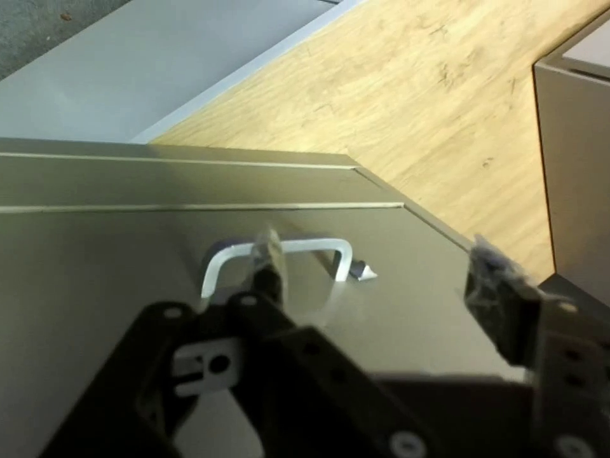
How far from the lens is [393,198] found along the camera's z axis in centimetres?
42.2

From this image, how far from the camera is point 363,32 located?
0.46 meters

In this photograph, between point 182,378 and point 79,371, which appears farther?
point 79,371

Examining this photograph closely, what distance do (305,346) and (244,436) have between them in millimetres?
91

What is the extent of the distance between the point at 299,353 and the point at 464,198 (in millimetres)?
600

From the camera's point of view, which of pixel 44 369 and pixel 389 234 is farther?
pixel 389 234

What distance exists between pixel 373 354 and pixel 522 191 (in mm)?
560

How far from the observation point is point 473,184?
2.107ft

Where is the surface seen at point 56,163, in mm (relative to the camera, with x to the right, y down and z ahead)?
(-184, -48, 337)

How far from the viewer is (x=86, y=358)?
0.18 meters

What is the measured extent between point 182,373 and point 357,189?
1.082 feet

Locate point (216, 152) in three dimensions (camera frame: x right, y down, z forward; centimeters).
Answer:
(-8.2, -7.1, 42.9)

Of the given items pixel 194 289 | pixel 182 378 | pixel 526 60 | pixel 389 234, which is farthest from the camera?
pixel 526 60

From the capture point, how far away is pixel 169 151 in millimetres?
405

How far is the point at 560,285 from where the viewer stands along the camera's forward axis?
0.84 m

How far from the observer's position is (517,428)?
0.09 metres

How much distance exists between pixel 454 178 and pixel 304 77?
0.27 metres

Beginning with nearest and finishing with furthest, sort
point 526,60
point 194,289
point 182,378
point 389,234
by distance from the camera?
point 182,378, point 194,289, point 389,234, point 526,60

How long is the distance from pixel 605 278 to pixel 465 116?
0.37 m

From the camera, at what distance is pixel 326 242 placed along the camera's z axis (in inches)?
10.37

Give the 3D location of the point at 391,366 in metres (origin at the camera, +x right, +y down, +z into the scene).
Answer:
(0.041, 0.066, 0.227)

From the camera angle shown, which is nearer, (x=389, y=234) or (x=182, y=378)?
(x=182, y=378)

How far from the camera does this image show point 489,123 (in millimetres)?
601
